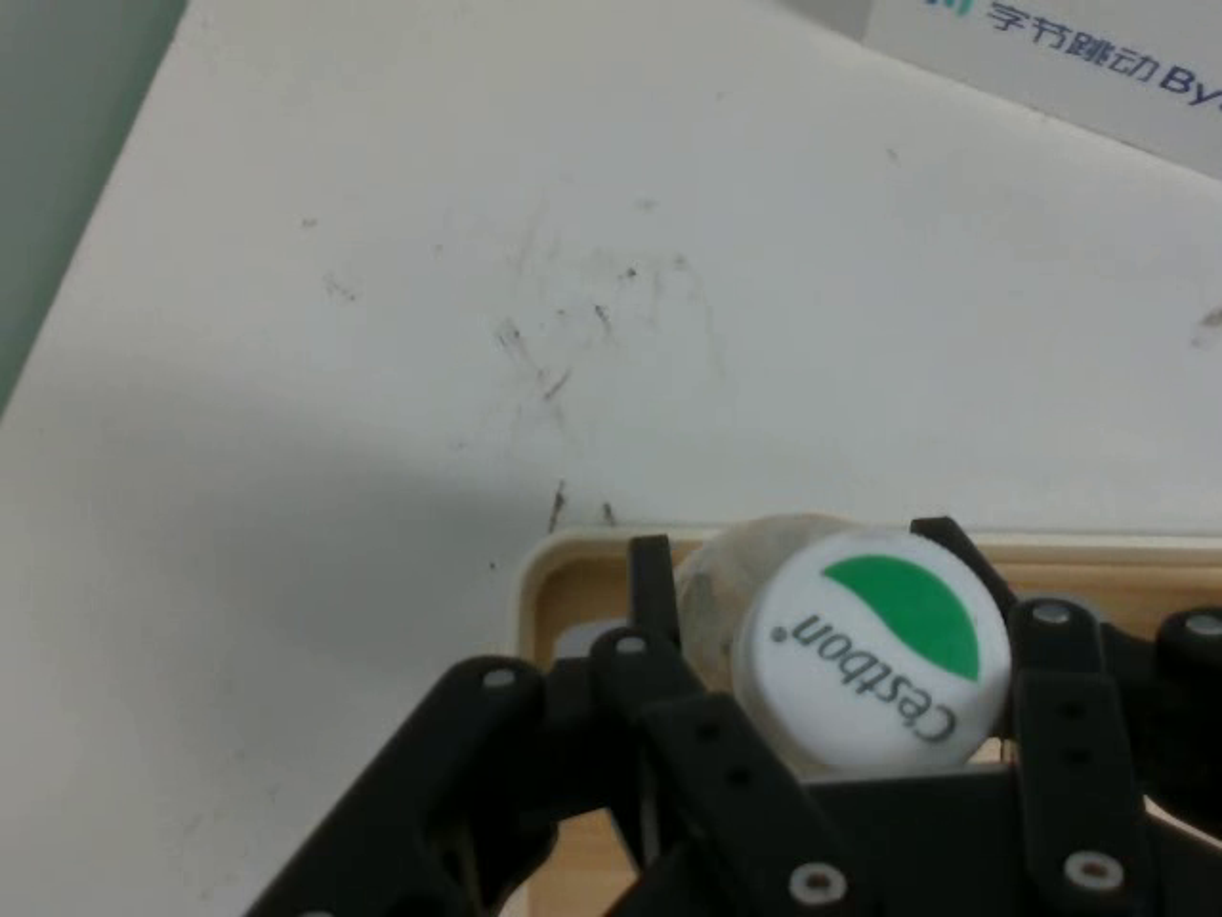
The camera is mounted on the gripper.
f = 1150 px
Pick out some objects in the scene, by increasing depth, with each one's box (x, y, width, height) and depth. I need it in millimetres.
white box: [802, 0, 420, 178], 338 mm
beige plastic tray: [516, 529, 706, 388], 350 mm

